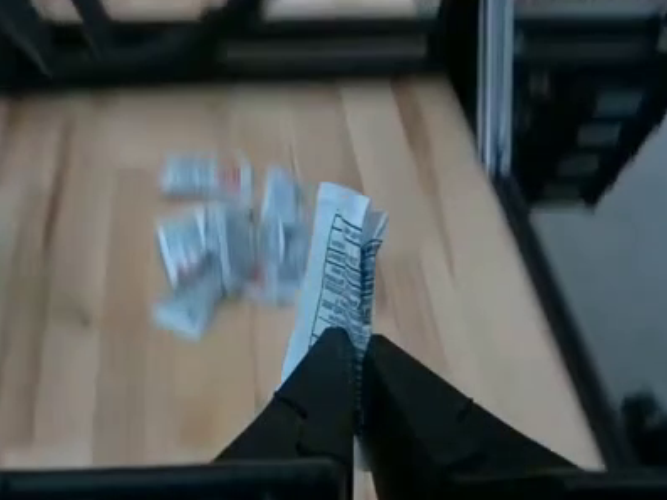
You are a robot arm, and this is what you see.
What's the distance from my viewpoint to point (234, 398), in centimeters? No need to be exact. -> Maybe 30cm.
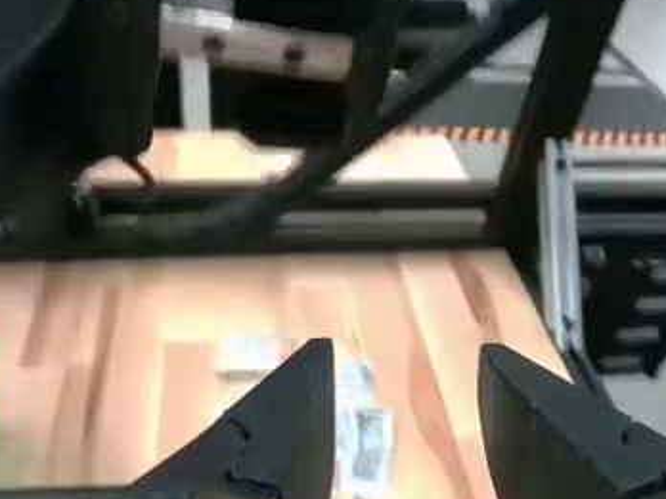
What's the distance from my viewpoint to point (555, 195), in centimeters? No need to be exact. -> Maybe 46cm.
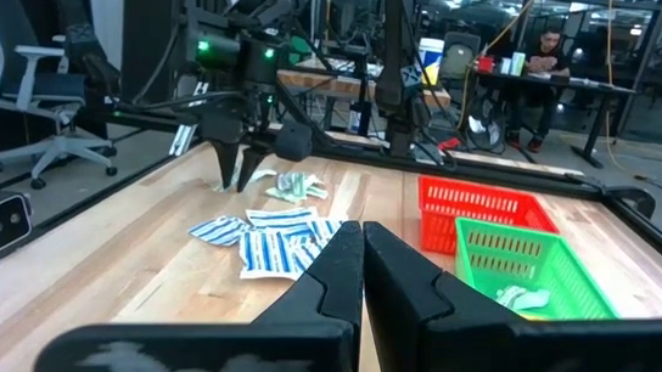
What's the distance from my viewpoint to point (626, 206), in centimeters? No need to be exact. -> Maybe 64cm.
